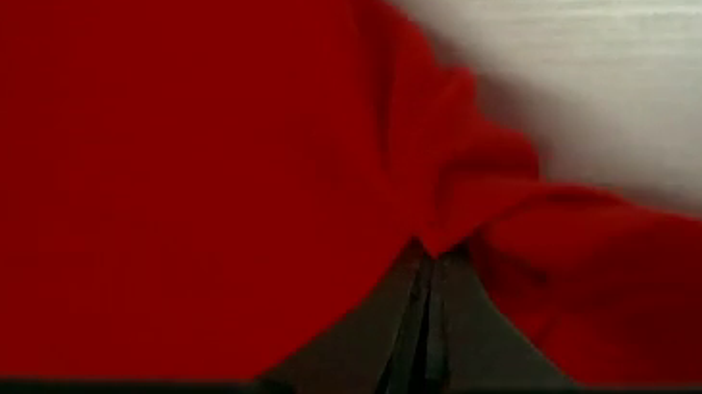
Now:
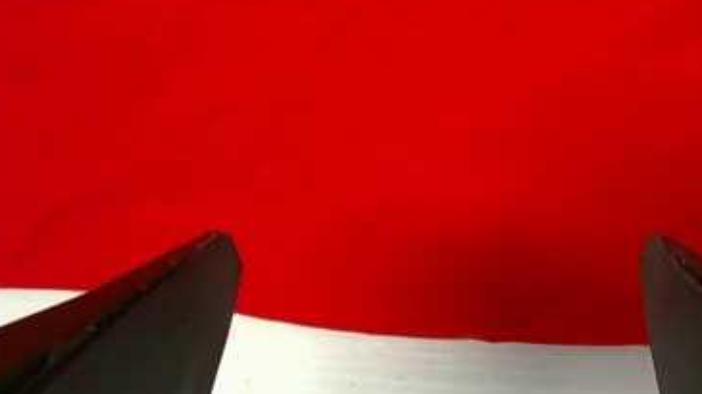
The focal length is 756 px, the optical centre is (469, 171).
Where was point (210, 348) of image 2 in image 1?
on the gripper
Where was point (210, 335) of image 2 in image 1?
on the gripper
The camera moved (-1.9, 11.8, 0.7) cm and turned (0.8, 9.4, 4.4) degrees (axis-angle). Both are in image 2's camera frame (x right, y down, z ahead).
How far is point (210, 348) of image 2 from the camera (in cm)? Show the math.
Match in image 1: it moves with the camera, so can't triangulate
Estimated depth ≈ 13.5 cm
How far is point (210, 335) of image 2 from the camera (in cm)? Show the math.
Match in image 1: it moves with the camera, so can't triangulate
Estimated depth ≈ 13.6 cm
